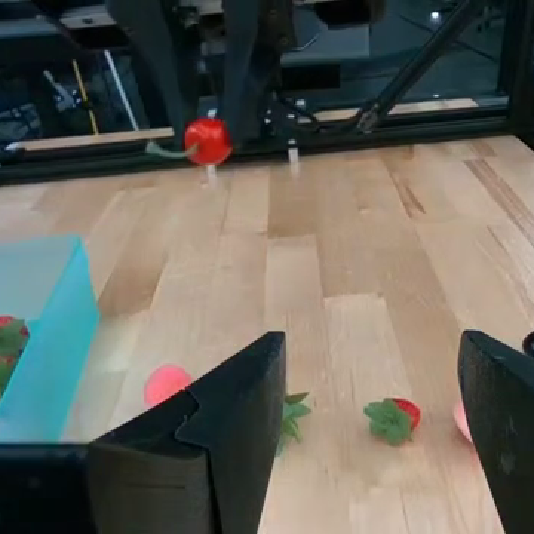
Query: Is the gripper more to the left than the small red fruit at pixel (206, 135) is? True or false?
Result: false
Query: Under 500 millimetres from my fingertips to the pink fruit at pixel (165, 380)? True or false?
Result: true
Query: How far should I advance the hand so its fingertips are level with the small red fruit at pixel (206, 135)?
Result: roughly 0.162 metres
